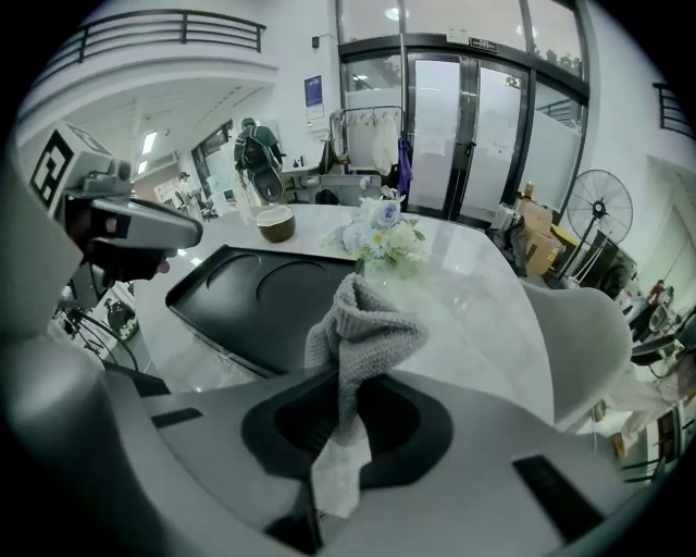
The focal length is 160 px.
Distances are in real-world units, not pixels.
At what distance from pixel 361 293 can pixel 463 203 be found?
2828 millimetres

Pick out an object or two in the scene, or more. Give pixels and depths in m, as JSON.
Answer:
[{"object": "cloth", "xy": [364, 327], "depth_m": 0.085}]

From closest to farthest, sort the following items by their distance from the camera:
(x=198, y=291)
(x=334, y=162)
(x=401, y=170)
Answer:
1. (x=198, y=291)
2. (x=401, y=170)
3. (x=334, y=162)

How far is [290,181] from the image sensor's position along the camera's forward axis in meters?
2.491

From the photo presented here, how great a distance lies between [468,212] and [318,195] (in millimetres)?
2218

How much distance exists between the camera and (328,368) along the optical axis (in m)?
0.089

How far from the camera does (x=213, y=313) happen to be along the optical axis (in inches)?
5.96

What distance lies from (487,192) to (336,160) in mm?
2244

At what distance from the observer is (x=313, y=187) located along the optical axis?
7.096ft

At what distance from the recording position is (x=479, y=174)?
1.687m

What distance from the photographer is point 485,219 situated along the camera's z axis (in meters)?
2.006

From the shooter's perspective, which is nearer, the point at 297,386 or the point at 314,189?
the point at 297,386

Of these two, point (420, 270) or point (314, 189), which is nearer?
point (420, 270)

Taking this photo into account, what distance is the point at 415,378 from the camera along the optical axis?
2.99 inches

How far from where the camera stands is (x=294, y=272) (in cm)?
19.7

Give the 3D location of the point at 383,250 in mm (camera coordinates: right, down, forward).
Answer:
(51, -51, 258)

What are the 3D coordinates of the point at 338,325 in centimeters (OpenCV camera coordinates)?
(-0.7, 2.4, 8.9)

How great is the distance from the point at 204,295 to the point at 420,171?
2.771 metres
